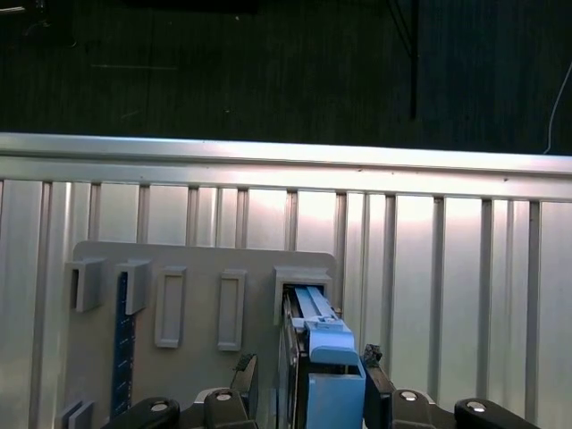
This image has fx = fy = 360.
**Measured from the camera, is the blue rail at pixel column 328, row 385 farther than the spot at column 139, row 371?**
No

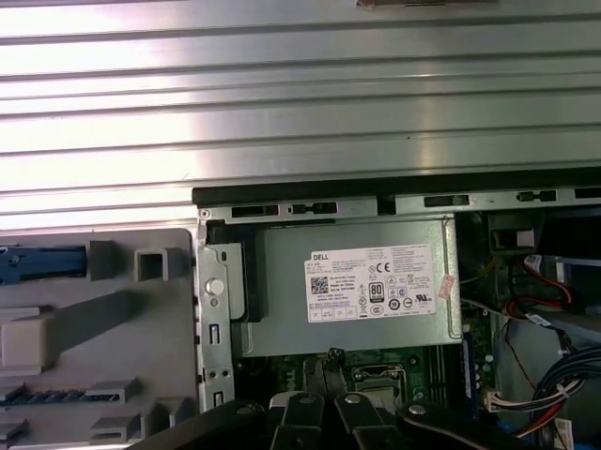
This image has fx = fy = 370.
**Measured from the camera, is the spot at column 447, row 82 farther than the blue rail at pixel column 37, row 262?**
Yes

